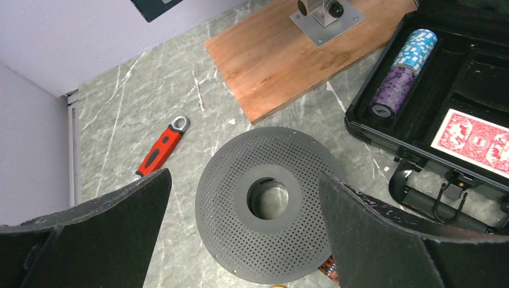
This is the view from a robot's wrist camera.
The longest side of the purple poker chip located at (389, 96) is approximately 78 mm.
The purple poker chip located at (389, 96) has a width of 37 mm.
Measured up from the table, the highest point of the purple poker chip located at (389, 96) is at 48 mm.
